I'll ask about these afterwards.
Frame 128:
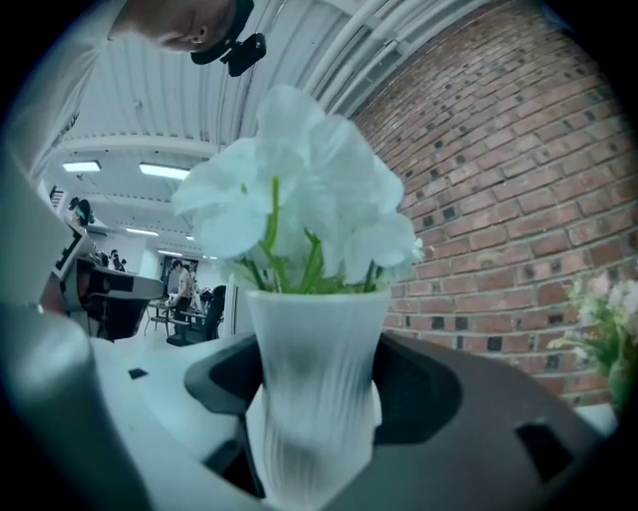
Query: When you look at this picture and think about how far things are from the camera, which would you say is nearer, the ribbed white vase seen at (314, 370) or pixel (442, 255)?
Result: the ribbed white vase seen at (314, 370)
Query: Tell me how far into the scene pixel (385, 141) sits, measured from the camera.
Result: 676 mm
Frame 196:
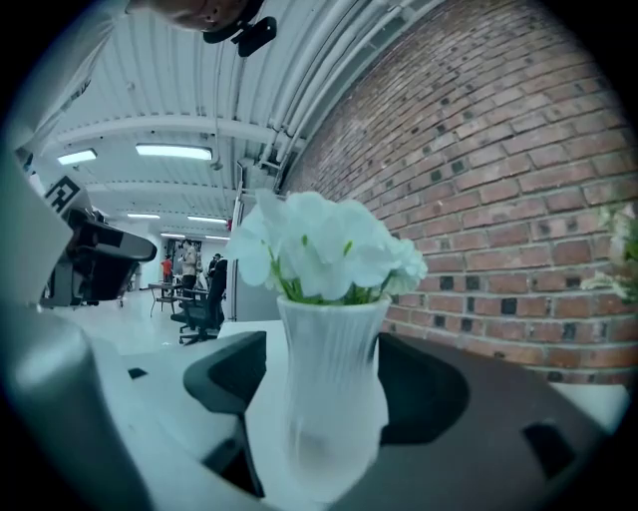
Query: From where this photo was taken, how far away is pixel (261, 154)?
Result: 2043 mm
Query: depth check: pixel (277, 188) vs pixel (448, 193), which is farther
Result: pixel (277, 188)
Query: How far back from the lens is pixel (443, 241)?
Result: 380 mm
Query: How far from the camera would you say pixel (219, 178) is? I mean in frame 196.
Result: 2527 mm
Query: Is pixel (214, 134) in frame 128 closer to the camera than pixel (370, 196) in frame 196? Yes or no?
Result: no
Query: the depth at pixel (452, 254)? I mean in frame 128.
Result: 383 mm
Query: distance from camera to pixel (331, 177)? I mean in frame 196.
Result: 1011 mm
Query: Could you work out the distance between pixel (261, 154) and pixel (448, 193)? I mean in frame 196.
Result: 2560 mm
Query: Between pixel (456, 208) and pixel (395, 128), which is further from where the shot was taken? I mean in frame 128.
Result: pixel (395, 128)
